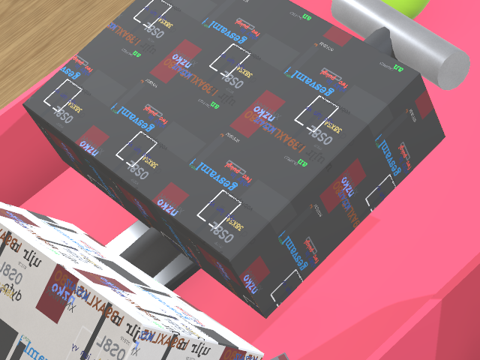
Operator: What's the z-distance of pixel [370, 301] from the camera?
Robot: 0.893 meters
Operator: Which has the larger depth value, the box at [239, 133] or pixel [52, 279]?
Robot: the box at [239, 133]
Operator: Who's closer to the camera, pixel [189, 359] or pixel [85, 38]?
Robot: pixel [189, 359]
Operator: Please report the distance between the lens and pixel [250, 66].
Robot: 0.904 meters
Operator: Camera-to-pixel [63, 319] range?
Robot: 0.723 meters
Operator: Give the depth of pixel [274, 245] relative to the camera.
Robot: 0.838 meters
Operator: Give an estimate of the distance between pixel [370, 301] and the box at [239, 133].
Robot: 0.129 meters
